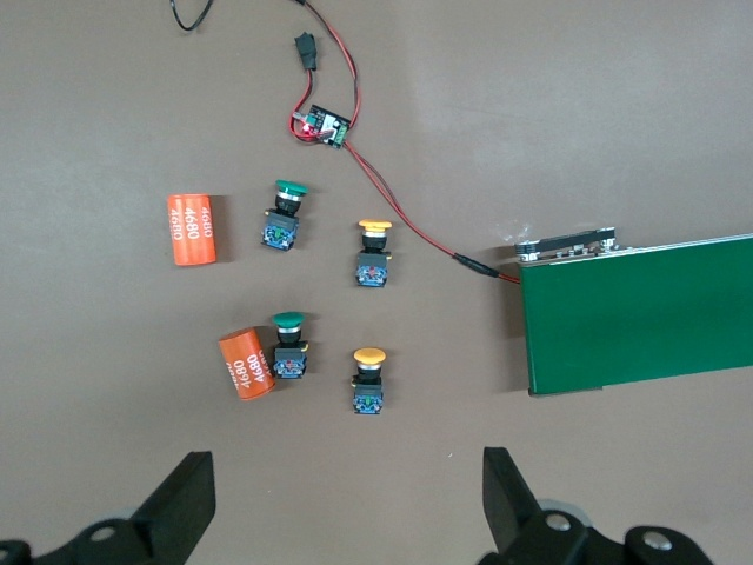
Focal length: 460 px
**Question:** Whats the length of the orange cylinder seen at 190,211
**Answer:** A ruler laid along the orange cylinder seen at 190,211 would read about 3.1 inches.

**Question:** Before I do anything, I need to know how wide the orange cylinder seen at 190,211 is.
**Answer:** The width across the orange cylinder seen at 190,211 works out to 1.8 inches.

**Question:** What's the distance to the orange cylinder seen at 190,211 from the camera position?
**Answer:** From the lens, the orange cylinder seen at 190,211 is about 20.4 inches away.

